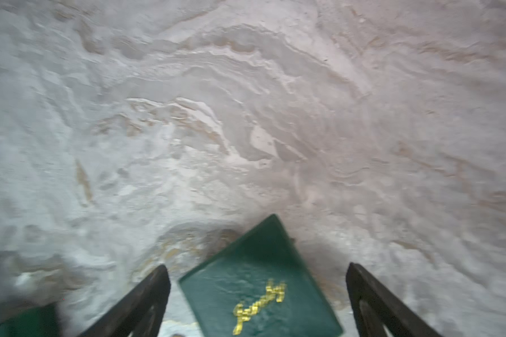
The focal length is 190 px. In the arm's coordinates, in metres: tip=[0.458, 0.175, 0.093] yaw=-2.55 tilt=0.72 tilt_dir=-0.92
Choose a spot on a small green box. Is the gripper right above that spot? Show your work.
Small green box: at (261, 261)
Going straight down, the gripper lands at: (265, 258)
Error right in the image ≈ -0.003 m
Error up in the image ≈ -0.002 m
Image right, in the arm's axes = (cos(yaw), sin(yaw)) = (cos(-2.55), sin(-2.55)) = (-0.830, -0.558)
Image up, in the arm's axes = (-sin(yaw), cos(yaw)) = (0.558, -0.830)
Move = error right · image right + error up · image up = -0.003 · (-0.830, -0.558) + (-0.002) · (0.558, -0.830) = (0.001, 0.003) m
Target = tip + move = (0.458, 0.175) + (0.001, 0.003) = (0.459, 0.178) m
Distance to move = √(0.001² + 0.003²) = 0.003 m
Lined up (within 0.02 m)? 0.003 < 0.02, so yes
